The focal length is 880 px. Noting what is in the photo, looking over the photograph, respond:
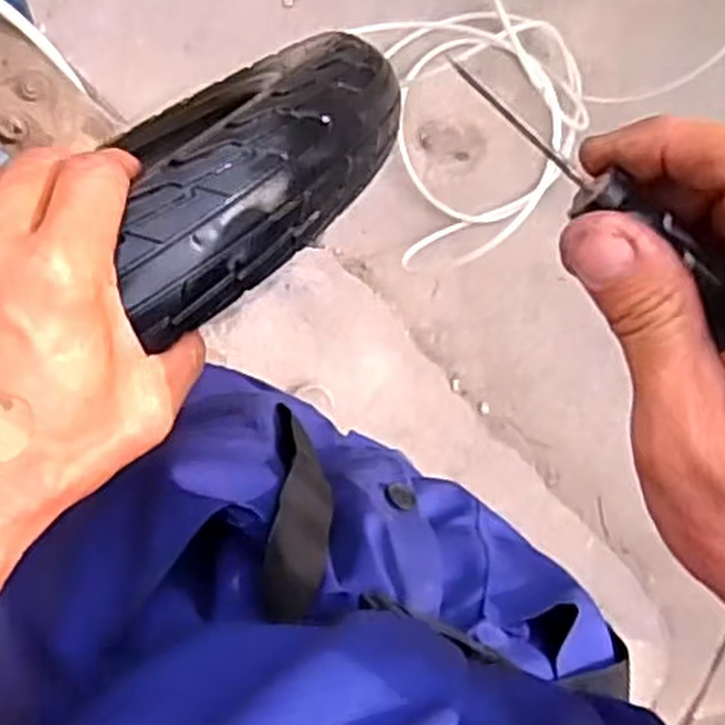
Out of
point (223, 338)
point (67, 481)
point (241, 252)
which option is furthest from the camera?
point (223, 338)

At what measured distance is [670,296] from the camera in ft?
0.775

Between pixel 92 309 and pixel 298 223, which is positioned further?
pixel 298 223

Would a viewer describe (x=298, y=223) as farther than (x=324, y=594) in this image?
No

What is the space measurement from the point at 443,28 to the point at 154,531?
126.7 cm

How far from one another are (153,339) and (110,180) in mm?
56

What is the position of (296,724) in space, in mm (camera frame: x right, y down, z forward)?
(-21, 111, 276)

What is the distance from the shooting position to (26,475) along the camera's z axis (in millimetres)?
261

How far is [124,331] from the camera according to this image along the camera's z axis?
0.284 metres

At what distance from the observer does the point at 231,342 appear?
140.9 cm

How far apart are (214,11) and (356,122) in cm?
119.7

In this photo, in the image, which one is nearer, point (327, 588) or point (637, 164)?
point (637, 164)

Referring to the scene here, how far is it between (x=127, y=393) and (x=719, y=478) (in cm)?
17.4

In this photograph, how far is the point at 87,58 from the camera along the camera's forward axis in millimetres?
1376

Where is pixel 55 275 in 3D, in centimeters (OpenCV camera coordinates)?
(-9.0, -2.6, 25.1)

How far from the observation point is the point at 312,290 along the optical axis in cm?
147.3

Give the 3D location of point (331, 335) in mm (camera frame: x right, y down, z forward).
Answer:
(-53, -46, 1463)

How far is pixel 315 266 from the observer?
4.918 ft

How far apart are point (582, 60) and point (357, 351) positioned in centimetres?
67.1

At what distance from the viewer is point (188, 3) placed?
1408 mm

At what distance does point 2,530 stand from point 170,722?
85mm

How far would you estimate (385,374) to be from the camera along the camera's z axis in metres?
1.470

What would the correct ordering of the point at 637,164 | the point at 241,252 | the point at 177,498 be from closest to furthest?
the point at 637,164 → the point at 241,252 → the point at 177,498
